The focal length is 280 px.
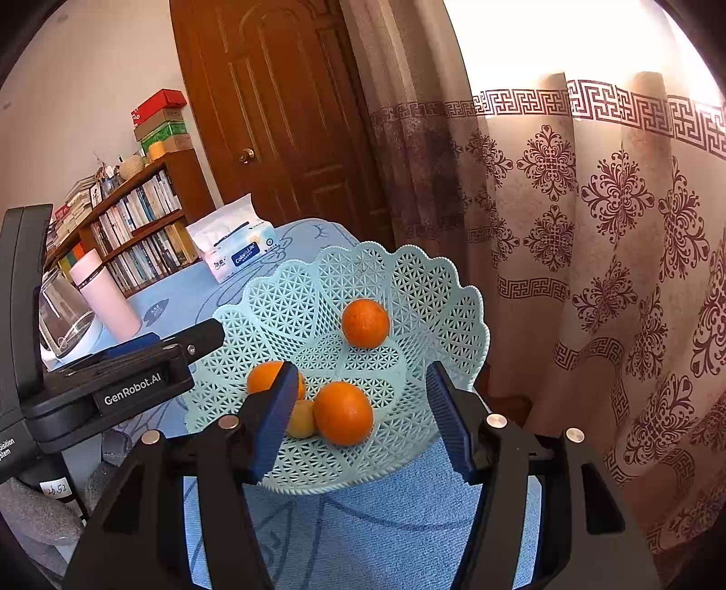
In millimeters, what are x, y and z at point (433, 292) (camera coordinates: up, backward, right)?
(4, -212, 57)

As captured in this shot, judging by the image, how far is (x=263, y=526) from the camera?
4.70 inches

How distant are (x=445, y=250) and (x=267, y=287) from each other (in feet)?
2.469

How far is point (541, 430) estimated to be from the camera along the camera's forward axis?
481mm

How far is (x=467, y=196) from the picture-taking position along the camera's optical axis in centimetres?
75.1

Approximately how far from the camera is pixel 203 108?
0.923 meters

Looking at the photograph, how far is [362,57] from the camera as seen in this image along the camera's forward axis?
0.670m

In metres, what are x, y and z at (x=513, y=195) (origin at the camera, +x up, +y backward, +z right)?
(0.193, -0.446, 0.291)

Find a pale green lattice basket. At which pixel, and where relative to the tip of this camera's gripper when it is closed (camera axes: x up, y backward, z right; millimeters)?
[408,282], offset (49, -103, 40)

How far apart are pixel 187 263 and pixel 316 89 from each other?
100.2 cm

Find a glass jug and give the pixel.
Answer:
(63, 312)

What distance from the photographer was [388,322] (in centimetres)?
22.2

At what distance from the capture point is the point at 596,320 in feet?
1.044

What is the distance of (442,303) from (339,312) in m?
0.099

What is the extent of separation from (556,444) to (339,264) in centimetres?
22.9

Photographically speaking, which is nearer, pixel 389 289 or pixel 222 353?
pixel 222 353

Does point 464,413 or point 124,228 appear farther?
point 124,228

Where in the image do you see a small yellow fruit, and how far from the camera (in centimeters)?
(301,418), 16.2 centimeters

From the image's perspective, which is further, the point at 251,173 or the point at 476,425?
the point at 251,173

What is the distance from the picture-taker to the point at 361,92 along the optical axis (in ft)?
3.185

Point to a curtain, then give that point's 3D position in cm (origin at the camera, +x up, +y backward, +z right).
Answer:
(590, 226), at (8.9, -25.4, 29.0)
